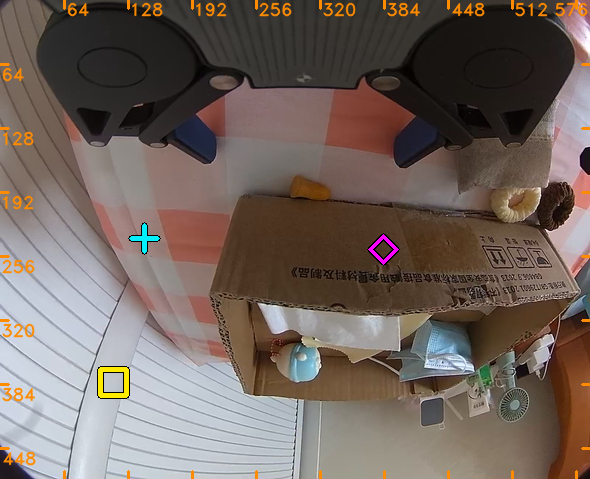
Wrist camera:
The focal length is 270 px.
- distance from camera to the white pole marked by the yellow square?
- Roughly 0.222 m.
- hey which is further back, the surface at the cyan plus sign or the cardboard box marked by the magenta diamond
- The surface at the cyan plus sign lies farther out.
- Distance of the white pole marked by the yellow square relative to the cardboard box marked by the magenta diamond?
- Close to 0.322 m.
